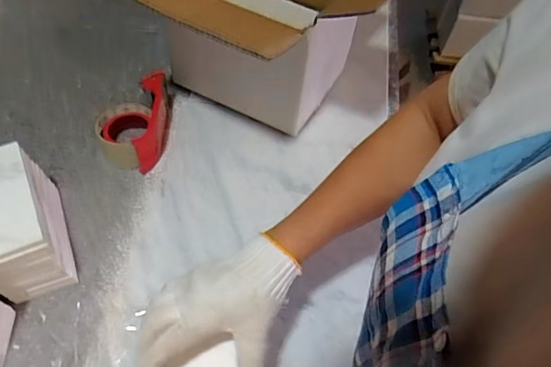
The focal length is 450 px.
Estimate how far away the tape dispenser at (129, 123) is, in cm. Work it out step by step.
Edges: (145, 75), (145, 175)
Real size ≈ 14.1 cm
Apparent size = 175 − 75 = 100 px
Distance from the camera = focal length × real size ÷ apparent size = 450 × 14.1 ÷ 100 = 63.5 cm
